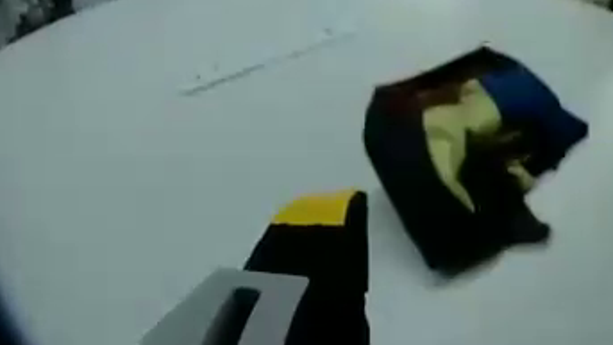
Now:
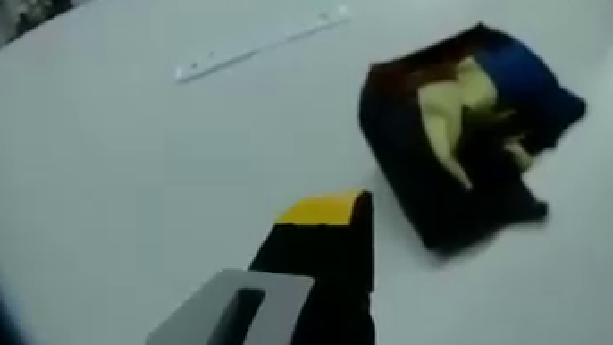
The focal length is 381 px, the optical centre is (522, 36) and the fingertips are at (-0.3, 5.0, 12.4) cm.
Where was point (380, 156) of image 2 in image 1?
[385, 177]
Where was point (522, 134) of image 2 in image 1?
[525, 157]
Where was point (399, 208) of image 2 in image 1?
[403, 229]
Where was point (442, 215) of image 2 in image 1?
[446, 236]
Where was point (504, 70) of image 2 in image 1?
[508, 93]
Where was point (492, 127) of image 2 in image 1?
[495, 150]
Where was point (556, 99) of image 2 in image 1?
[559, 121]
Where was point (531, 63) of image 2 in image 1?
[534, 86]
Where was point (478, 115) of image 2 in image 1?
[481, 137]
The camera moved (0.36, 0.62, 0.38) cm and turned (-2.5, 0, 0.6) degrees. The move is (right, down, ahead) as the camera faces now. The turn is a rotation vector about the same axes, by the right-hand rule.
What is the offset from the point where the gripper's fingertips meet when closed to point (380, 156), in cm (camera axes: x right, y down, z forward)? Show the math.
Match in image 1: (385, 177)
Lens distortion: too large to triangulate
Depth ≈ 25.9 cm
Right of the camera ≈ -10.5 cm
Down from the camera ≈ 8.9 cm
Offset = (right, down, depth) − fingertips = (-10.5, 8.9, 25.9) − (-0.3, 5.0, 12.4) = (-10.2, 3.9, 13.5) cm
Between the fingers? no
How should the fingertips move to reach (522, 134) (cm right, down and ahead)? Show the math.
Match in image 1: (525, 157)
Lens distortion: small
With the camera's turn undone = (525, 157) rotated by (2.5, 0, -0.6) degrees = (526, 139)
Disparity in y = 139 − 134 = 5 px, too small to triangulate
Depth ≈ 34.4 cm
Right of the camera ≈ 0.1 cm
Down from the camera ≈ 9.1 cm
Offset = (right, down, depth) − fingertips = (0.1, 9.1, 34.4) − (-0.3, 5.0, 12.4) = (0.4, 4.1, 22.0) cm
Between the fingers? no
